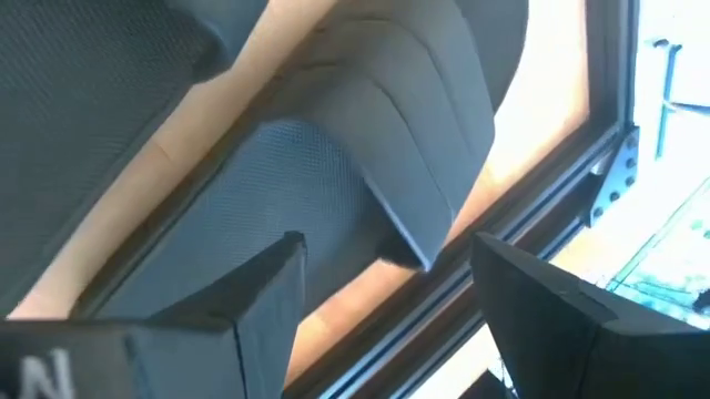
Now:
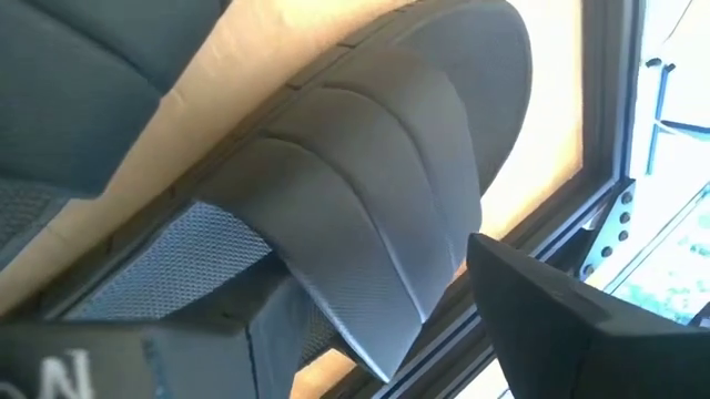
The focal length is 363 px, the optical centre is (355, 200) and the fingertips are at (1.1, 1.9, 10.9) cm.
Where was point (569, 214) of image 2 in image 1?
[578, 157]
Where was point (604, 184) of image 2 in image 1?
[609, 128]
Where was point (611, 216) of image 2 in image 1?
[617, 161]
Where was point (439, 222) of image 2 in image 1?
[460, 134]
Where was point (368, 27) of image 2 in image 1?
out of view
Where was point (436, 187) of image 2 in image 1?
[455, 104]
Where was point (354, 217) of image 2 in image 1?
[397, 126]
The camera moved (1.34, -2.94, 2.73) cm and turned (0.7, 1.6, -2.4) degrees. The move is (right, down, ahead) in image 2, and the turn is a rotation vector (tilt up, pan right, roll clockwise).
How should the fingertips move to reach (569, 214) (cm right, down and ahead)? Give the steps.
Same point in image 1: (578, 157)
Lens distortion: small
Corrected for the turn = (578, 157) rotated by (-0.7, -1.6, 2.4) degrees = (565, 171)
Disparity in y = 171 − 214 = -43 px
Pixels from centre = 171 − 200 = -29 px
Depth = (focal length × move down − pixels from centre × move ahead) / disparity = (363 × (-2.94) − (-29) × 2.73) / (-43) = (-1067.22 − (-79.17)) / (-43) = -988.05 / (-43) = 23.0 cm
Right of the camera ≈ 13.8 cm
Down from the camera ≈ 0.9 cm
From the fingertips = (right, down, depth) − fingertips = (13.8, 0.9, 23.0) − (1.1, 1.9, 10.9) = (12.7, -1.0, 12.1) cm
Would closing now pinch that exact spot? no
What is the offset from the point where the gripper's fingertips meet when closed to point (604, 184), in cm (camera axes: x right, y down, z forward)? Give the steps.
Same point in image 1: (609, 128)
Lens distortion: small
Corrected for the turn = (609, 128) rotated by (-0.7, -1.6, 2.4) degrees = (596, 144)
Disparity in y = 144 − 184 = -40 px
Pixels from centre = 144 − 200 = -56 px
Depth = (focal length × move down − pixels from centre × move ahead) / disparity = (363 × (-2.94) − (-56) × 2.73) / (-40) = (-1067.22 − (-152.88)) / (-40) = -914.34 / (-40) = 22.9 cm
Right of the camera ≈ 15.9 cm
Down from the camera ≈ -1.0 cm
From the fingertips = (right, down, depth) − fingertips = (15.9, -1.0, 22.9) − (1.1, 1.9, 10.9) = (14.8, -2.9, 12.0) cm
Would closing now pinch that exact spot? no
